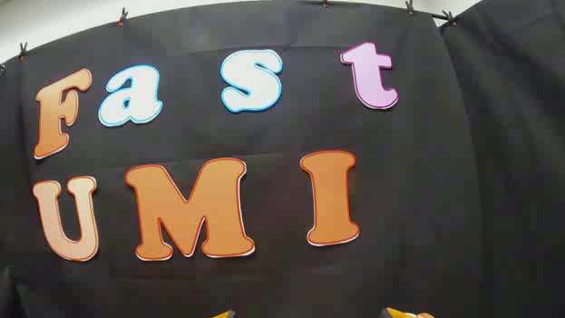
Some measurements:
Calculate the distance from pixel x=251, y=215 to pixel x=132, y=114. Answer in cm.
50.9
Please report the distance between the lens and pixel x=132, y=114. Answer in cm.
80.6
Find the distance between pixel x=251, y=215 and the camera. Answer in cm.
79.6
Tell me how far into the scene pixel x=81, y=136 sits, measured from the camera. Answer in cm.
77.7
Could you estimate how far pixel x=112, y=312 is from the camera (cm)?
71.1
Let me know whether pixel x=266, y=232 is farther from the camera than 58 cm.
Yes.
Depth of pixel x=233, y=100 from the viewer (cm)?
83.9
How far is pixel x=136, y=93 from where the picture was taken (cm)?
81.6
